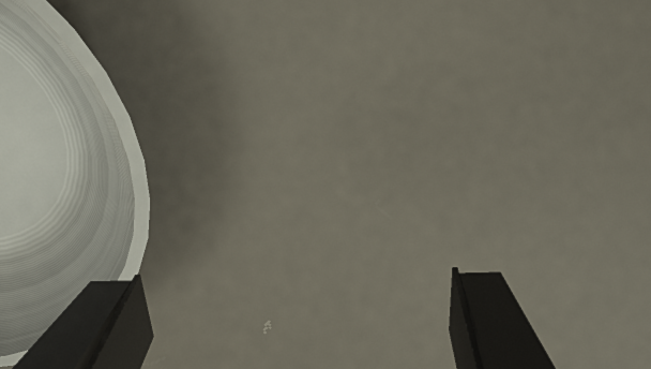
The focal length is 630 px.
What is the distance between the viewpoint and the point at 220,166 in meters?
0.148

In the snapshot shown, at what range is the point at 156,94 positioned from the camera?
0.141 m

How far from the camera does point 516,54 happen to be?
13.1 centimetres

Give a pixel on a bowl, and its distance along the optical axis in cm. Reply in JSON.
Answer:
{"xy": [5, 161], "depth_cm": 14.7}

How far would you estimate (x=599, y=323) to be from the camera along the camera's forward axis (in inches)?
6.34

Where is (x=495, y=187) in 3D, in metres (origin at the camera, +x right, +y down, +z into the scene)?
(0.039, 0.001, 0.145)

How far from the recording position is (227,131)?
144mm

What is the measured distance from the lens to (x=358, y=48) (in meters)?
0.133

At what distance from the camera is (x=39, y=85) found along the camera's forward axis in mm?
138

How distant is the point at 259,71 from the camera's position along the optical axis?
0.137 m
